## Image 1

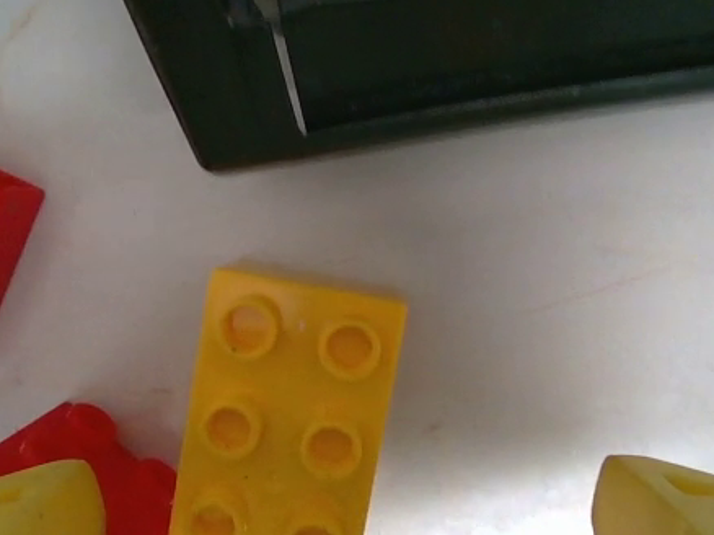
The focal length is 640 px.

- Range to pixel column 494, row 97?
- About 8.6 cm.
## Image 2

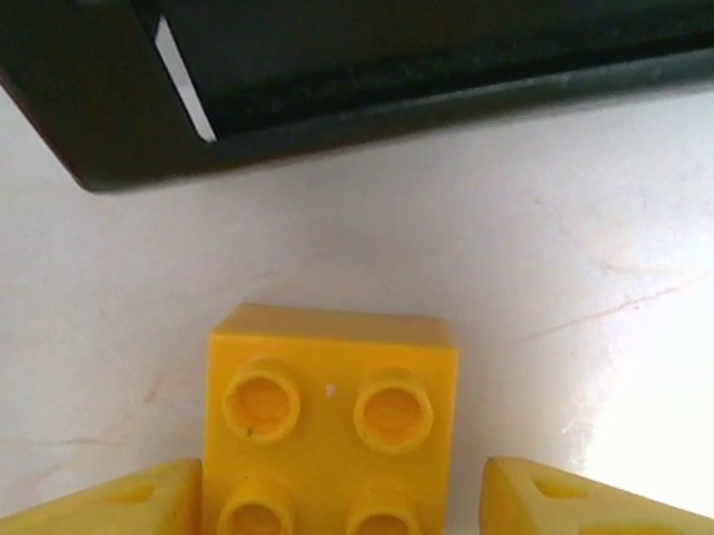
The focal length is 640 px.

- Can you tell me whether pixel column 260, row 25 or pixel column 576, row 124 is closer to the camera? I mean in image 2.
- That would be pixel column 260, row 25.
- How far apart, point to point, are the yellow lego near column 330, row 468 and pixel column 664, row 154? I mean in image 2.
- Roughly 6.7 cm.
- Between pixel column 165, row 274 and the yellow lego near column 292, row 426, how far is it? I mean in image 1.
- The distance is about 4.0 cm.
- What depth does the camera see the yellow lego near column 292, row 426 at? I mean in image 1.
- Roughly 10.1 cm from the viewpoint.
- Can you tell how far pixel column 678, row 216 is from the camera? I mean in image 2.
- Pixel column 678, row 216 sits about 9.8 cm away.
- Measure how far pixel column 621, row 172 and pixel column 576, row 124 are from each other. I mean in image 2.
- About 1.0 cm, straight-line.
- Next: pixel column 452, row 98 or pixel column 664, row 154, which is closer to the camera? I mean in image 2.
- Pixel column 452, row 98 is nearer.
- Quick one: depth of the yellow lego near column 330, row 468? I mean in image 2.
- The yellow lego near column 330, row 468 sits about 8.0 cm away.
